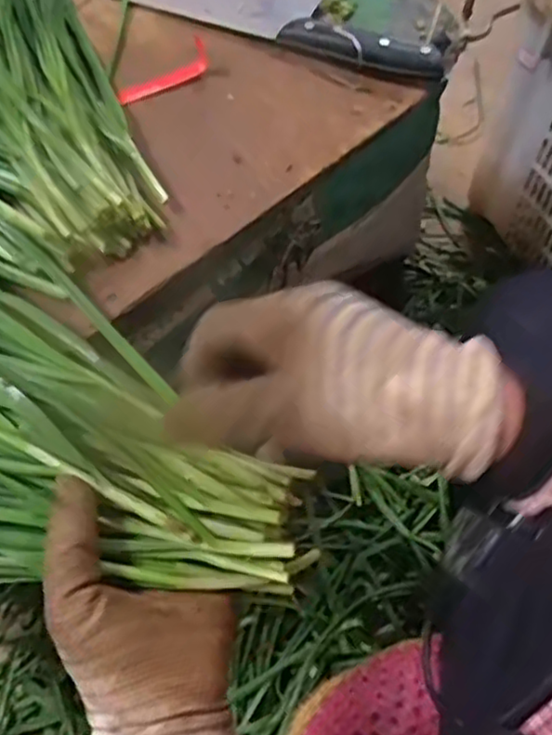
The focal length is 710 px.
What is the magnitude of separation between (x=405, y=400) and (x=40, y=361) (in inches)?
7.98

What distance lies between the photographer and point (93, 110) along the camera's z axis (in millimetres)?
464

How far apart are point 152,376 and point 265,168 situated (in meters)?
0.18

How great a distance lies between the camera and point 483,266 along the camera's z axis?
89.7cm

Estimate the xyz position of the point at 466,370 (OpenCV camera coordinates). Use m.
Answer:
(0.074, 0.001, 0.273)

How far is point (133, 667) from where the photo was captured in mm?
308

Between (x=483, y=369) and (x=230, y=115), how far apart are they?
1.011ft

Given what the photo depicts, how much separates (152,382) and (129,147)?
17.2 cm

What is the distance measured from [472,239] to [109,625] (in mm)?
751

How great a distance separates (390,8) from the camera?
1.859 ft

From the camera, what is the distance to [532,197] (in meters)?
0.81

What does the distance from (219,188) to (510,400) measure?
10.80 inches

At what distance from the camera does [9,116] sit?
16.75 inches

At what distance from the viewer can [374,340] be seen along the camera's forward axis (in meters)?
0.28

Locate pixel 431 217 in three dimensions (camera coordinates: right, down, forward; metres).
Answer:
(0.210, -0.202, 0.946)

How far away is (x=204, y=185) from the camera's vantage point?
47.1cm

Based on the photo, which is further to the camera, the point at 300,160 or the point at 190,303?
the point at 190,303

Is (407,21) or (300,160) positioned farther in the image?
(407,21)

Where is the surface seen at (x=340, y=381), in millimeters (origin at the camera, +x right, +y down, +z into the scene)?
(25, 5, 273)

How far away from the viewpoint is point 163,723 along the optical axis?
305 mm

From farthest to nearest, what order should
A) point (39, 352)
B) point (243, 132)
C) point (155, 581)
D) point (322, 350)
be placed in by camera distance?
point (243, 132) → point (39, 352) → point (155, 581) → point (322, 350)

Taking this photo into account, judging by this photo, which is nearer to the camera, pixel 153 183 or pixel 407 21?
pixel 153 183

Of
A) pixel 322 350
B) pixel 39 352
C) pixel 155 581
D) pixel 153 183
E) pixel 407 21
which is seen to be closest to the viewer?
pixel 322 350
